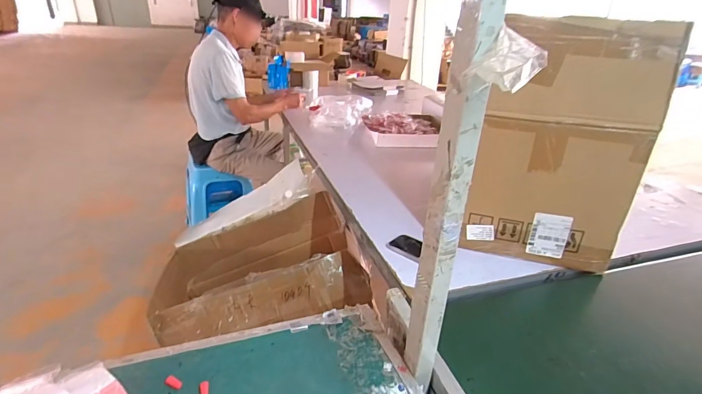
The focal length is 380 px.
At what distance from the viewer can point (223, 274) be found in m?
1.533

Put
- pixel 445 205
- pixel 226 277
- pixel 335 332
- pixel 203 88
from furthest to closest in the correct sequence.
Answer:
1. pixel 203 88
2. pixel 226 277
3. pixel 335 332
4. pixel 445 205

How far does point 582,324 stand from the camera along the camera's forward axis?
724 mm

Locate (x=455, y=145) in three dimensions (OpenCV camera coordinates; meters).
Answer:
(0.118, -0.058, 0.432)

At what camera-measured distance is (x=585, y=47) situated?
69.1 centimetres

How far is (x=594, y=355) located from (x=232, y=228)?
118.5cm

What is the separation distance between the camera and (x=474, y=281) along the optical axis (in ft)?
2.835

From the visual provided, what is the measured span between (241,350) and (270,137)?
191.6 centimetres

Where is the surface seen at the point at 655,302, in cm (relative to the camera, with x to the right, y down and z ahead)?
(75.4, 26.1, 94.5)

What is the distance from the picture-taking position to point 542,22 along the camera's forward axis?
0.728 meters

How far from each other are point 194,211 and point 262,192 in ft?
2.355

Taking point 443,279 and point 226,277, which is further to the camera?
point 226,277

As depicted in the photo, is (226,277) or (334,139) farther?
(334,139)

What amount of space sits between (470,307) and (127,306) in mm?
1609

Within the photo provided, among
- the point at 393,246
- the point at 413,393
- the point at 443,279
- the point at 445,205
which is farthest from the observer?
the point at 393,246

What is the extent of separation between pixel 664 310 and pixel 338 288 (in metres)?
0.809

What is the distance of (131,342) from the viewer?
1695mm

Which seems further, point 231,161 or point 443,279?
point 231,161

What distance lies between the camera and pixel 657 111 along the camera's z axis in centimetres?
69.7

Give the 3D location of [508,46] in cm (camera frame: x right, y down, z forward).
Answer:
(15.0, -14.3, 36.3)

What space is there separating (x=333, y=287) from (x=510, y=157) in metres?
0.630

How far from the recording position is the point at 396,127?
1733mm

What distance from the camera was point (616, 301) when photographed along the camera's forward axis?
3.142 ft
